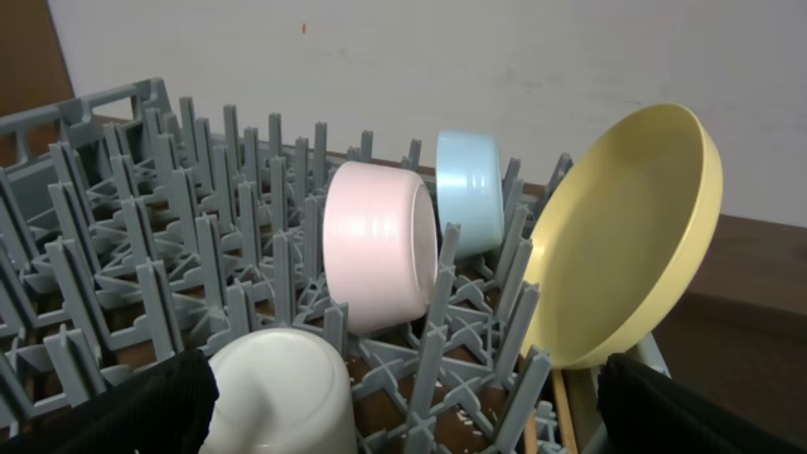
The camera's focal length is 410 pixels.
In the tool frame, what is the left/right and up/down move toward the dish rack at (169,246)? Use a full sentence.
The gripper should go 0.207 meters to the left and 0.099 meters down.
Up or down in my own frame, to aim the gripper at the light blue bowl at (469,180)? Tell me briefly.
Go down.
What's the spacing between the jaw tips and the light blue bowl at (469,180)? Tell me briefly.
I estimate 0.237 meters.
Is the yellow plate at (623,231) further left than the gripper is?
Nope.
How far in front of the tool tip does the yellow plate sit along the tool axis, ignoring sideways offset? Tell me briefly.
Approx. 0.176 meters.
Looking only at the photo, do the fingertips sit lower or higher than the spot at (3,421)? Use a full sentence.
In the photo, the fingertips appear higher than the spot at (3,421).
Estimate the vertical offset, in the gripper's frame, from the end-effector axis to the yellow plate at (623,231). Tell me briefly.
Move the gripper 0.051 meters down.
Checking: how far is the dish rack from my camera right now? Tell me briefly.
Looks like 0.355 meters.
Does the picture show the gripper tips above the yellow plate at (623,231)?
Nope.
